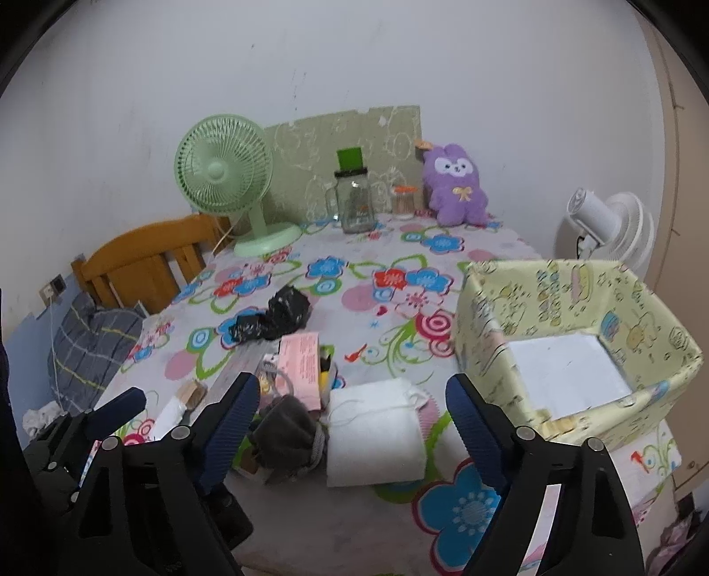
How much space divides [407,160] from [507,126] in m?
0.301

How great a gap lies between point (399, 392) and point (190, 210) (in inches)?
31.44

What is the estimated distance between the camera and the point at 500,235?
483 millimetres

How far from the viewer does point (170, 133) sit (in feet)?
1.795

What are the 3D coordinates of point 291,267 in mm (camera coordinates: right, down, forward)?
(-110, -66, 487)

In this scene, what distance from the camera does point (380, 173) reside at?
0.631 meters

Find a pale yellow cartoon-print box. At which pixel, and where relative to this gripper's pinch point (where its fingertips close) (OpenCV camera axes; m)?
(488, 319), offset (0.082, -0.027, 0.024)

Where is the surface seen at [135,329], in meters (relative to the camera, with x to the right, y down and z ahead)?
(-0.762, 0.090, 0.734)

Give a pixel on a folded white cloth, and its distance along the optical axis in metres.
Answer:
(375, 437), 0.179 metres

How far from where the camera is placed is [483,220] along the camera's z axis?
52.9cm

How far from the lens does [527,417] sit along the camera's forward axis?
0.311ft

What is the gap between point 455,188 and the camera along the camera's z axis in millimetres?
518

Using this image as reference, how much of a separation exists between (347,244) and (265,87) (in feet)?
1.563

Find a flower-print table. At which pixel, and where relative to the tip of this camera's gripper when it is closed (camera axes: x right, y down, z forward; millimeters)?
(399, 523), offset (31, 112, 10)

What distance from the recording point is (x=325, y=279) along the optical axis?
16.82 inches

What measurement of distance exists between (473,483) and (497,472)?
5.08 inches

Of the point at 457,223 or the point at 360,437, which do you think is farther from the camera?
the point at 457,223

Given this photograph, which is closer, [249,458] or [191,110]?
[249,458]

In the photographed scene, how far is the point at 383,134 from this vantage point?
0.574 metres

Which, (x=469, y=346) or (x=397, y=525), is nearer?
(x=397, y=525)
